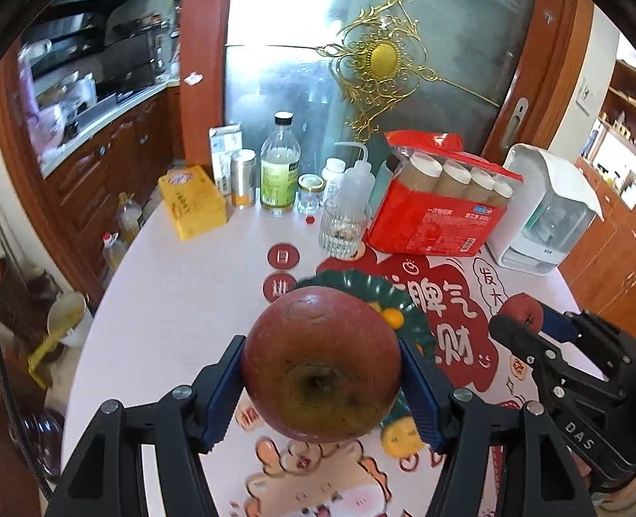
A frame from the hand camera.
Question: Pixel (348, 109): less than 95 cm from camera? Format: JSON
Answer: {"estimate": true}

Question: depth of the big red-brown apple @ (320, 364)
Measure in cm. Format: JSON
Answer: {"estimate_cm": 8.3}

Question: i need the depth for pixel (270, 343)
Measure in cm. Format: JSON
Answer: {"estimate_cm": 8.6}

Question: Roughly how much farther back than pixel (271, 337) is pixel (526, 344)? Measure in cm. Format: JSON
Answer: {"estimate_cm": 2.6}

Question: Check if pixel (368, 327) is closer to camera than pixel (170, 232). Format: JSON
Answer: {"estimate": true}

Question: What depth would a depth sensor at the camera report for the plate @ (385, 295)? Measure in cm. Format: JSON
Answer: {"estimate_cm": 40.8}

